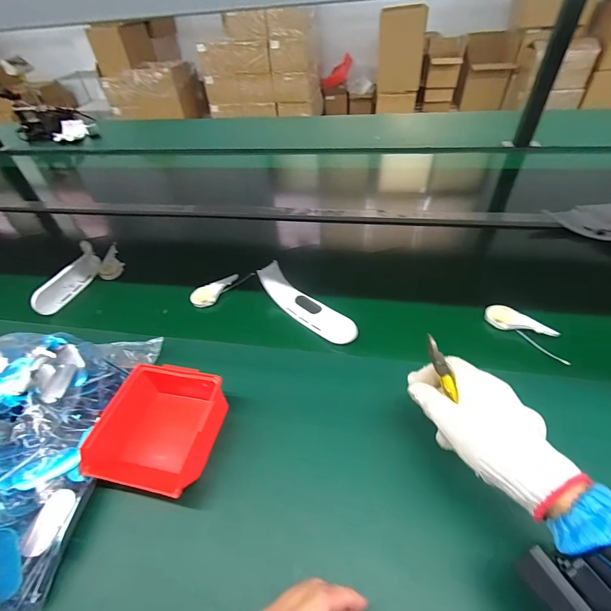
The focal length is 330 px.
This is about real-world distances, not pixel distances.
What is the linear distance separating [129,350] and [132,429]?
0.117 meters

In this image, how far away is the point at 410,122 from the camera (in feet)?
7.451

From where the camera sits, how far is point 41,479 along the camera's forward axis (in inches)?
13.55

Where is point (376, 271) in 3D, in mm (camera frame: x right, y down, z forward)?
(224, -108, 1027)

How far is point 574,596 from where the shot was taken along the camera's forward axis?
22.6 cm

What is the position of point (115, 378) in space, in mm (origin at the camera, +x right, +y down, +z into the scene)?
(-265, 102, 454)

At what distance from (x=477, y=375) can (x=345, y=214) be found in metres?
0.574

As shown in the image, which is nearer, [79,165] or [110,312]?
[110,312]

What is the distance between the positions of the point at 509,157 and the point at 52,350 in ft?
4.382

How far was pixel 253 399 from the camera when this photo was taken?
53.6 centimetres

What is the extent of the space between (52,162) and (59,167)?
0.048m

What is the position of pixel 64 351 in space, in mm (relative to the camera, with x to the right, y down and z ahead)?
(-336, 65, 454)

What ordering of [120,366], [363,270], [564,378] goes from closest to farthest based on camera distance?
[120,366] → [564,378] → [363,270]

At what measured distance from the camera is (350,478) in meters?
0.494

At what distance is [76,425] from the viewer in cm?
40.1

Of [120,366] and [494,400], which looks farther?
[120,366]

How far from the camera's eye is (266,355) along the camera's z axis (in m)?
0.553

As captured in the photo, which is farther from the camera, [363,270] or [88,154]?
[88,154]

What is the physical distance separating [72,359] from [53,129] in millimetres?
1457

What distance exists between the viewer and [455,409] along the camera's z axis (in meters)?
0.320

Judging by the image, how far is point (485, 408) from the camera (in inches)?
12.34

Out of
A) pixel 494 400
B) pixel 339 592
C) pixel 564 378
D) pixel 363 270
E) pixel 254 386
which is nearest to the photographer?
pixel 339 592
